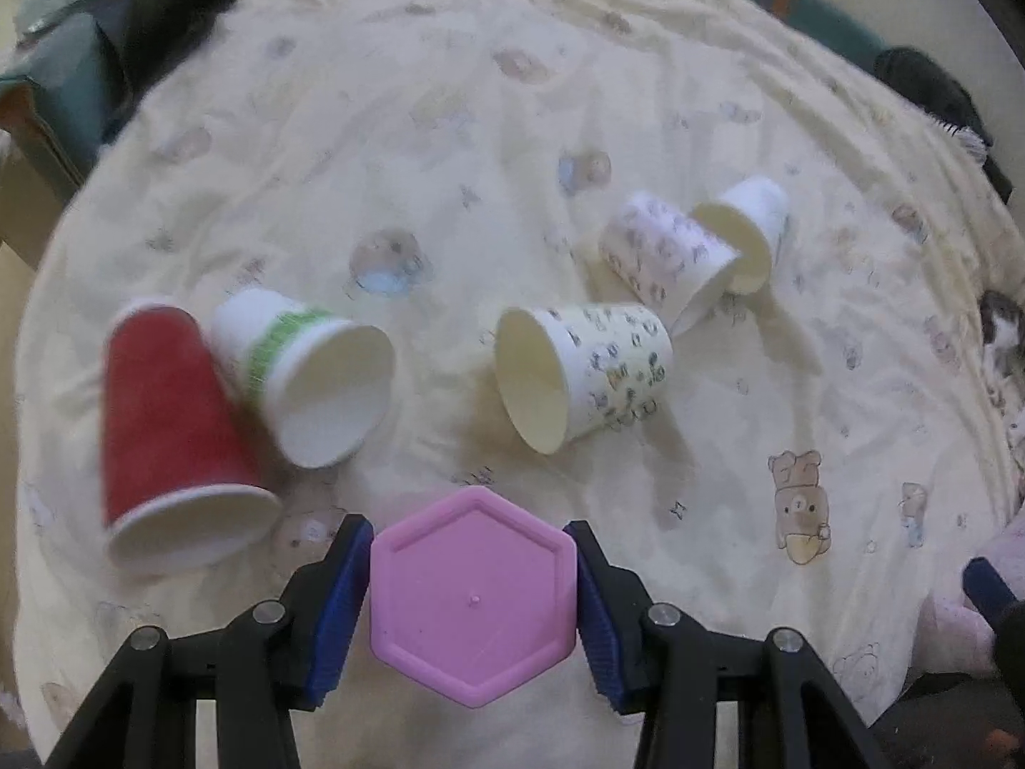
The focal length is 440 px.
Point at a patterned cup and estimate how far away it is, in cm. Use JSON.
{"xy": [579, 370], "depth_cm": 17.2}
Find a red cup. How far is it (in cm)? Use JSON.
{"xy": [186, 499], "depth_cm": 13.2}
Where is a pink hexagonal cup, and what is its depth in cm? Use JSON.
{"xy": [472, 579], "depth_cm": 8.9}
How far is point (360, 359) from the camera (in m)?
0.19
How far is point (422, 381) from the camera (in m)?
0.23
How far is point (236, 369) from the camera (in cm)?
17.7
